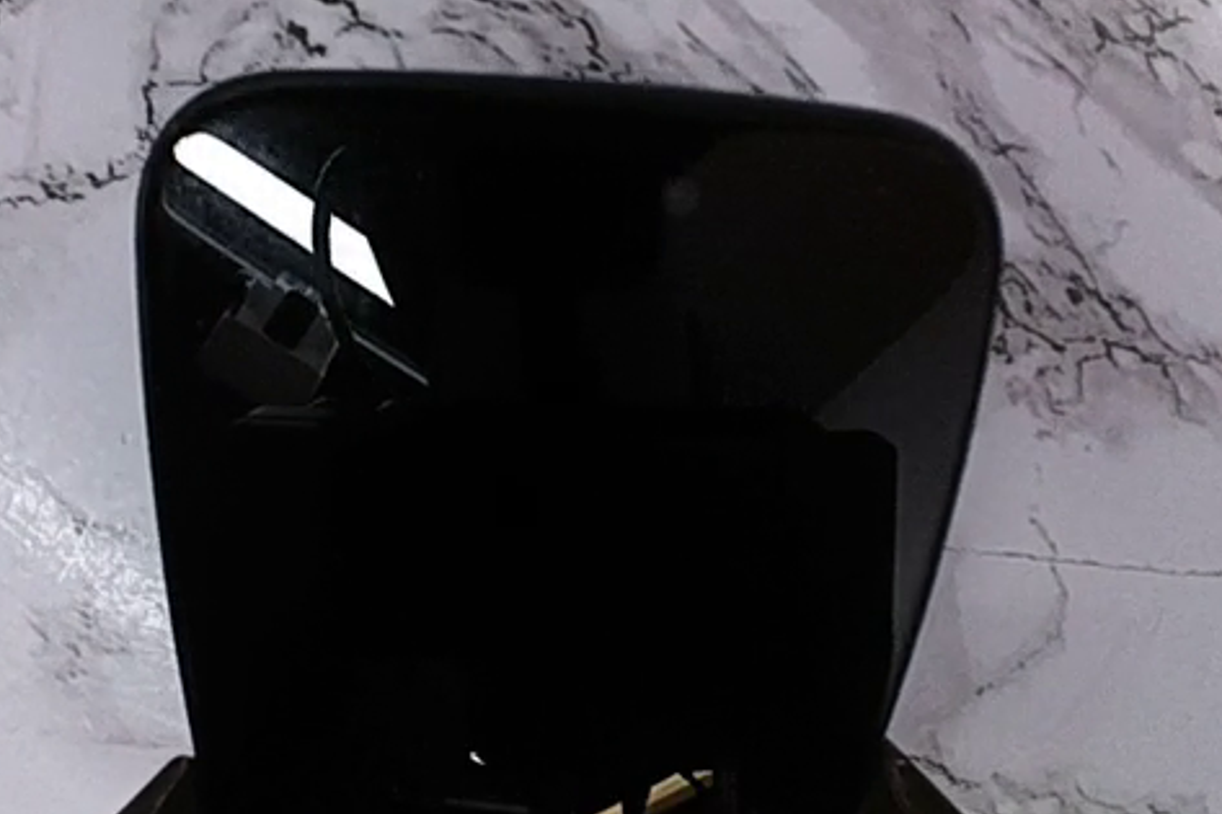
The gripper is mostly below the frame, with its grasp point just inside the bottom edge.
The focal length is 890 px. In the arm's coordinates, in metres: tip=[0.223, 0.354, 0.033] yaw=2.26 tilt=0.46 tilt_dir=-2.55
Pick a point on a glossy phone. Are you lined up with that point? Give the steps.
Glossy phone: pixel (564, 440)
Going straight down, the gripper lands at: (526, 807)
Offset right in the image ~ 0.002 m
Offset up in the image ~ 0.045 m
Image right, in the arm's axes = (cos(yaw), sin(yaw)) = (cos(2.26), sin(2.26)) = (-0.636, 0.772)
Image up, in the arm's axes = (-sin(yaw), cos(yaw)) = (-0.772, -0.636)
Move = offset right * image right + offset up * image up = 0.002 * (-0.636, 0.772) + 0.045 * (-0.772, -0.636) = (-0.036, -0.027) m
Goal = tip + move = (0.223, 0.354) + (-0.036, -0.027) = (0.187, 0.327) m
Distance to move = sqrt((-0.036)**2 + (-0.027)**2) = 0.045 m
Lined up (within 0.02 m)? 0.045 >= 0.02, so no
